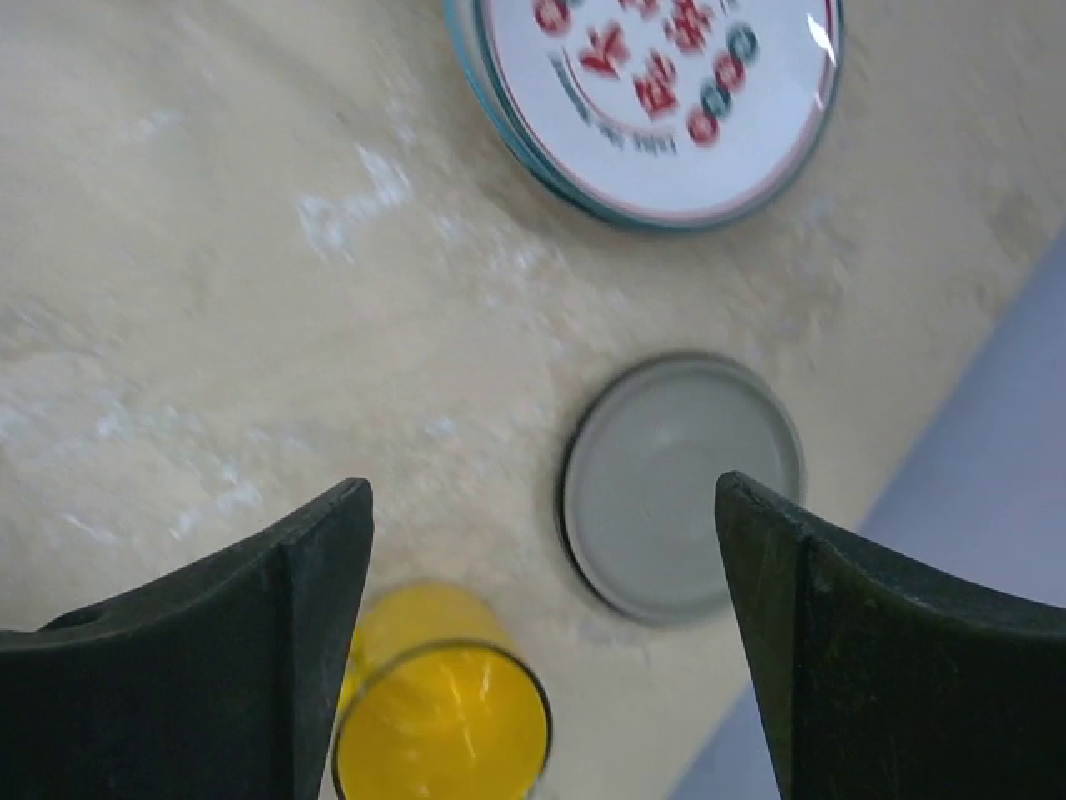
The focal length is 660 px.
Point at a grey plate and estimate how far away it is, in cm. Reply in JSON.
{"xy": [683, 420], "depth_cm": 35.7}
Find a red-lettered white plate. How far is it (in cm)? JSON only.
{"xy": [675, 109], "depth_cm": 33.3}
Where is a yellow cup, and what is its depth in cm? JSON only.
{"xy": [445, 720], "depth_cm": 27.7}
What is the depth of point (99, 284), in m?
0.288
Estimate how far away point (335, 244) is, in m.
0.315
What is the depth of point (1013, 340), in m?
0.443
